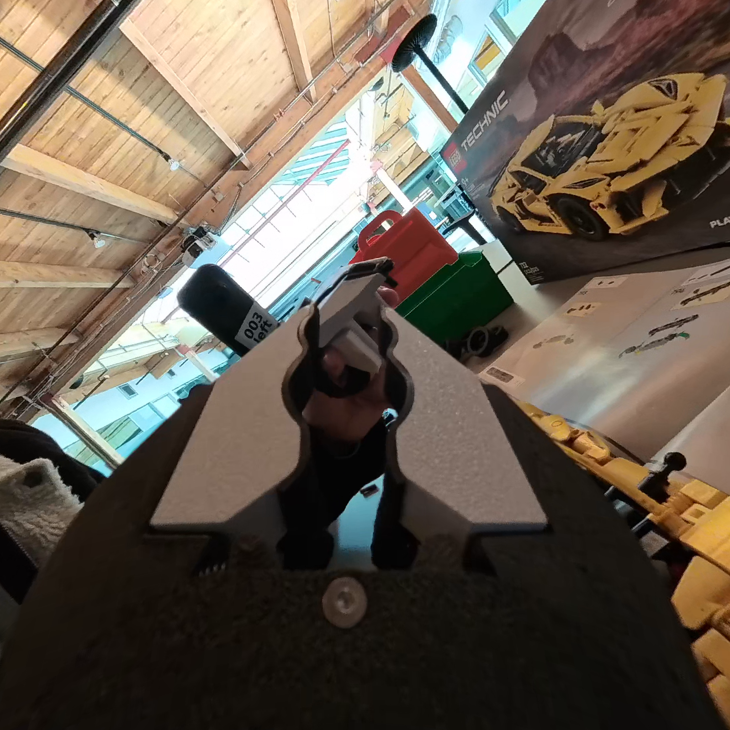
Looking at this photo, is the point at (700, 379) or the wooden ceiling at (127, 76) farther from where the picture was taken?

the wooden ceiling at (127, 76)

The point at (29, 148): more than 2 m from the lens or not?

yep

